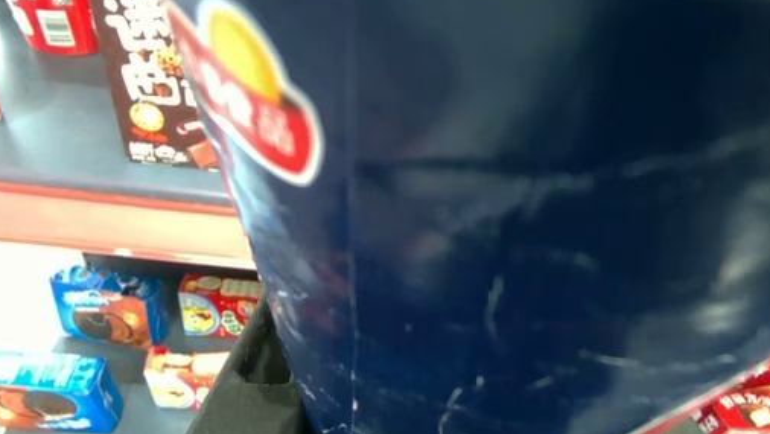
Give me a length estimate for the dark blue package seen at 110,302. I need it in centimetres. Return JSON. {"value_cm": 14.1}
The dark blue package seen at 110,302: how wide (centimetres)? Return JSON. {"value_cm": 9.4}
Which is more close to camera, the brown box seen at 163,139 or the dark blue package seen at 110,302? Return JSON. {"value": "brown box"}
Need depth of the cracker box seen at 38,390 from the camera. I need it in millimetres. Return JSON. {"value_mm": 542}
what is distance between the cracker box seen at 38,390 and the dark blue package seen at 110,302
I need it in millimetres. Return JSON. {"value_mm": 142}
